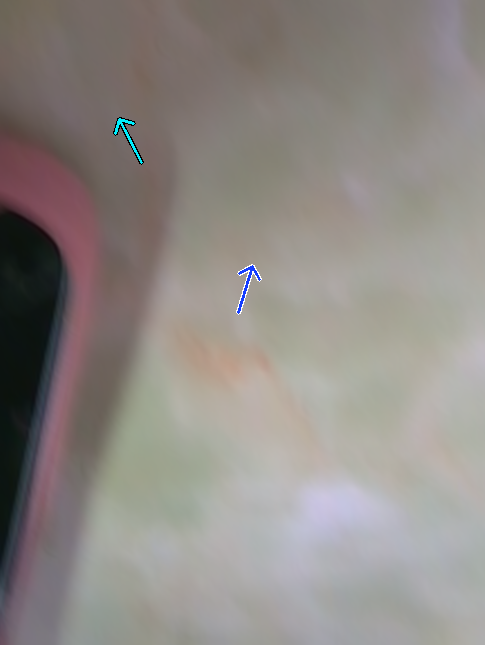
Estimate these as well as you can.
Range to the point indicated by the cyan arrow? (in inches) 3.9 inches
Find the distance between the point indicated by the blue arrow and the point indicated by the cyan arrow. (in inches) 1.1 inches
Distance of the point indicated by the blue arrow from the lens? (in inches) 4.5 inches
